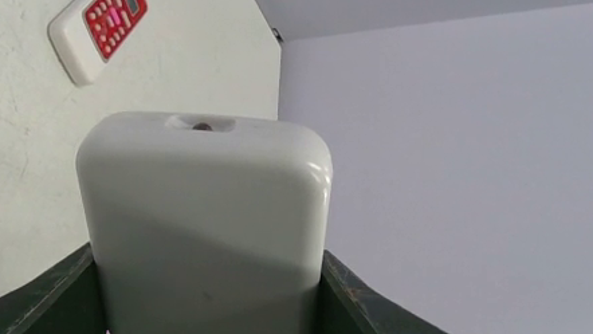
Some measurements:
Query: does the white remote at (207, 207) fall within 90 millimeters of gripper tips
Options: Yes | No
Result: Yes
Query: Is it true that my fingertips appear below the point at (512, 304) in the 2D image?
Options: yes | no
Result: no
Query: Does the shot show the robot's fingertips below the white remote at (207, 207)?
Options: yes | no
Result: yes
